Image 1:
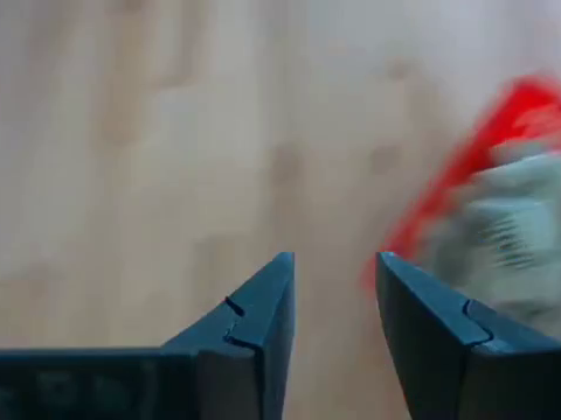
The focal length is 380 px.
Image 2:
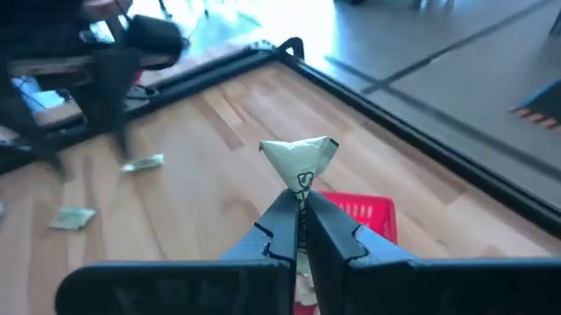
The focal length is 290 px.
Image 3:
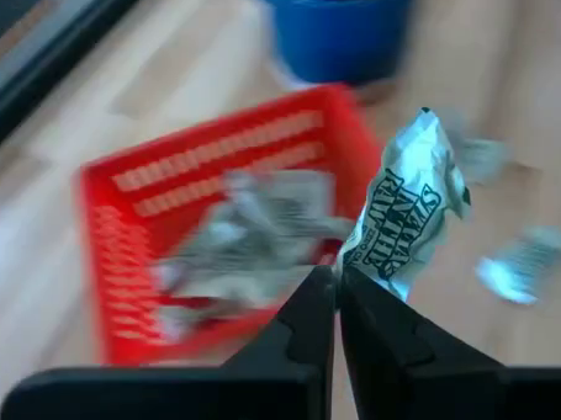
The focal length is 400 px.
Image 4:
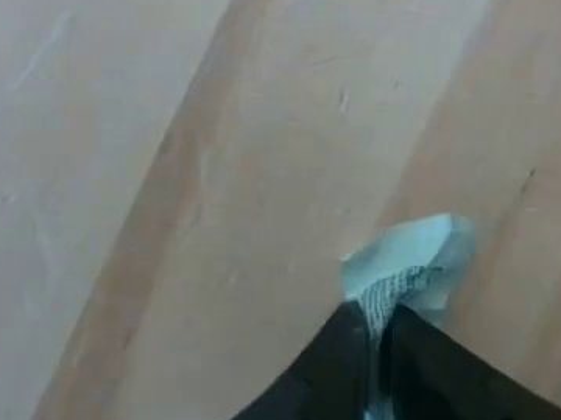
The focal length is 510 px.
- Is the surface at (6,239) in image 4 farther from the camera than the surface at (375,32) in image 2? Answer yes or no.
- no
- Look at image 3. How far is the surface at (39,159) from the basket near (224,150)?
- about 15.3 centimetres
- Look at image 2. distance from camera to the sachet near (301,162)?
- about 10.0 centimetres
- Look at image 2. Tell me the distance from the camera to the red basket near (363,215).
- about 29.2 centimetres
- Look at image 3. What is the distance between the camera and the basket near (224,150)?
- about 23.6 centimetres
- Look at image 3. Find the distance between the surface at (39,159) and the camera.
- about 29.6 centimetres
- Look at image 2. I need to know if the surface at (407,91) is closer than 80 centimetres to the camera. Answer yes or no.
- no
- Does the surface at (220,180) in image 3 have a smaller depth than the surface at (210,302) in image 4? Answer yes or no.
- no
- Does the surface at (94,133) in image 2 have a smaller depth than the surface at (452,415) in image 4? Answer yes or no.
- no
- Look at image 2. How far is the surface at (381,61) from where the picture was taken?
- about 224.3 centimetres
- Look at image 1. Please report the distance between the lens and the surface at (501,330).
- about 6.2 centimetres
